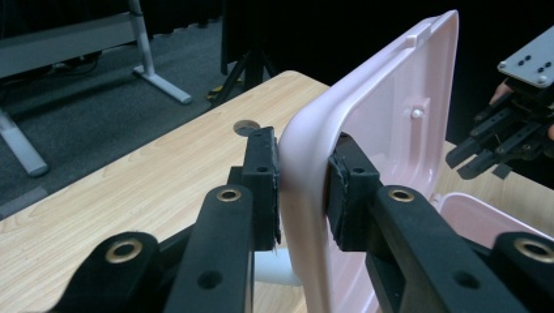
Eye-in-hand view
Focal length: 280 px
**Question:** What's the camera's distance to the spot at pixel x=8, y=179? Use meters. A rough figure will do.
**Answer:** 1.15 meters.

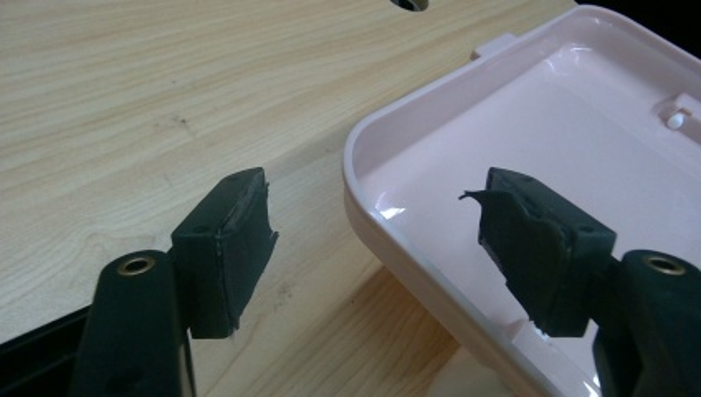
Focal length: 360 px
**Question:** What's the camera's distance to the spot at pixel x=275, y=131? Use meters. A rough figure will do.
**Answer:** 0.22 meters.

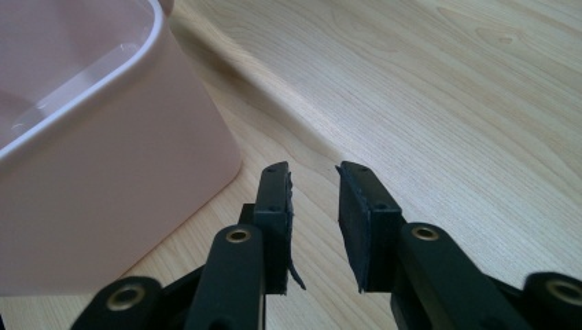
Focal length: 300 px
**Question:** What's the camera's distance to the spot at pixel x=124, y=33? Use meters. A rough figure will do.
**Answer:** 0.29 meters.

